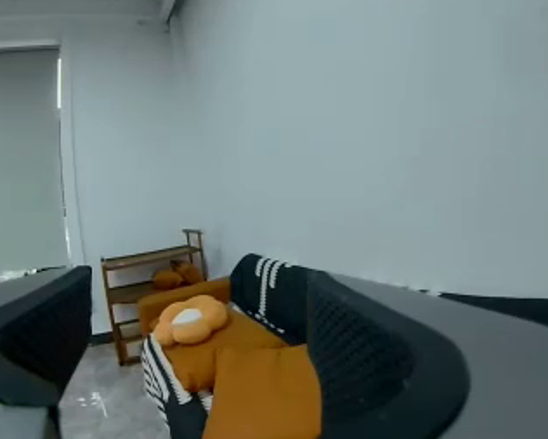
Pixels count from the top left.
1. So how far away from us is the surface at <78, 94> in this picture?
4.7 feet
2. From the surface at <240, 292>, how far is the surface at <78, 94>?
5.9 feet
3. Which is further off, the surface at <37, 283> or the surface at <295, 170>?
The surface at <295, 170>
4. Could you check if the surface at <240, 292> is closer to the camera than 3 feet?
Nope
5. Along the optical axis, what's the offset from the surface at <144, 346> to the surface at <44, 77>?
0.7 feet
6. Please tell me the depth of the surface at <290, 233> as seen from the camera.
4.1 feet
